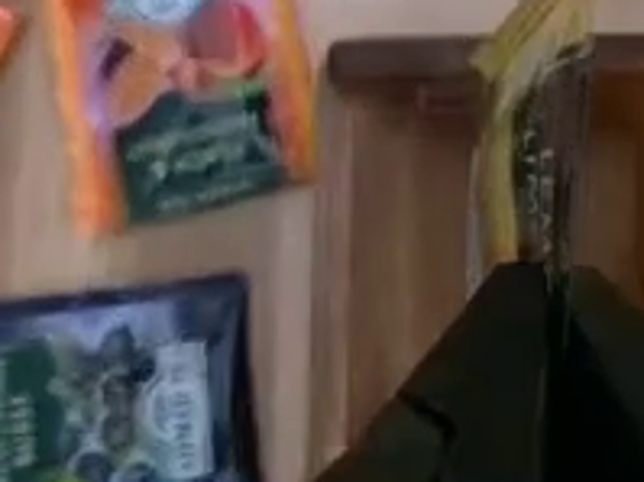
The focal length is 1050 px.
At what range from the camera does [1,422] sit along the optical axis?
276 mm

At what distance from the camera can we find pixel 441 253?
0.862 feet

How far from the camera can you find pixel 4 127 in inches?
11.39

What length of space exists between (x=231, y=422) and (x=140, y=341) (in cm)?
3.1

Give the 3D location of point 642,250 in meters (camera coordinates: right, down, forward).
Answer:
(0.068, 0.002, 0.216)

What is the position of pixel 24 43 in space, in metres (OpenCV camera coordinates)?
(-0.079, -0.054, 0.291)

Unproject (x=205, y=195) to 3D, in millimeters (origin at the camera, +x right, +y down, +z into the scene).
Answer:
(-29, -12, 274)

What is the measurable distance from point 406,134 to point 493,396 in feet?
0.647

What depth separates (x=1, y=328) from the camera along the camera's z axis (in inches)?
11.02

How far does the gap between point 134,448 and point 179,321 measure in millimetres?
32

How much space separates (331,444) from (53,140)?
0.355ft

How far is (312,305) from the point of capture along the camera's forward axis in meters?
0.269

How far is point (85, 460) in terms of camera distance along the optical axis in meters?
0.270

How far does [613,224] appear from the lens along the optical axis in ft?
0.732

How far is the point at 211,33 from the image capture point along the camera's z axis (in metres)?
0.278

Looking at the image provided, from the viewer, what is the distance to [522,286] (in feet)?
0.321
